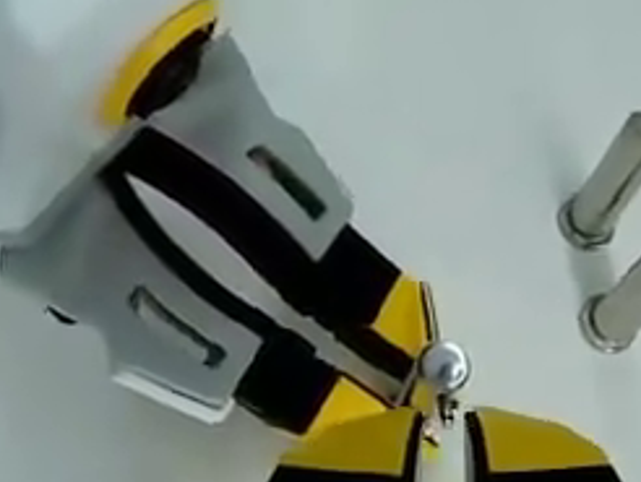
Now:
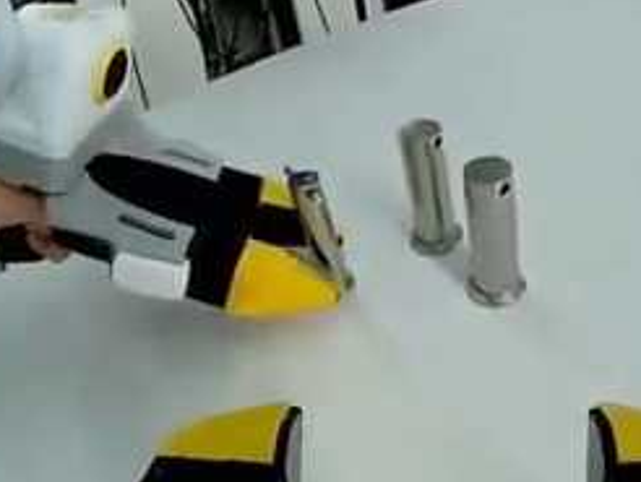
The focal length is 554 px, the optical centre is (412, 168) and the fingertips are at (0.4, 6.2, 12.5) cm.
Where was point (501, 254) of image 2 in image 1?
[638, 311]
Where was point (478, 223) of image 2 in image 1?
out of view
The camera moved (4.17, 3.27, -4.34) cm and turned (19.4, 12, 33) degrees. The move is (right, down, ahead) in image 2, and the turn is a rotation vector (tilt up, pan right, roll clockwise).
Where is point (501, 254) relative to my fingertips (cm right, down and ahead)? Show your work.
Match in image 1: (638, 311)
Lens distortion: too large to triangulate
Estimated depth ≈ 21.9 cm
Right of the camera = (x - centre x) · depth / focal length = (501 - 412) · 21.9 / 554 = 3.5 cm
Down from the camera = (y - centre y) · depth / focal length = (254 - 168) · 21.9 / 554 = 3.4 cm
From the fingertips = (right, down, depth) - fingertips = (3.5, 3.4, 21.9) - (0.4, 6.2, 12.5) = (3.1, -2.8, 9.4) cm
Between the fingers? no
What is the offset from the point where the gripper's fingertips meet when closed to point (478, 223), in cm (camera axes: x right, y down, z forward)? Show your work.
Match in image 1: out of view, so can't triangulate
Estimated depth ≈ 21.3 cm
Right of the camera = (x - centre x) · depth / focal length = (478 - 412) · 21.3 / 554 = 2.5 cm
Down from the camera = (y - centre y) · depth / focal length = (223 - 168) · 21.3 / 554 = 2.1 cm
From the fingertips = (right, down, depth) - fingertips = (2.5, 2.1, 21.3) - (0.4, 6.2, 12.5) = (2.1, -4.1, 8.8) cm
Between the fingers? no
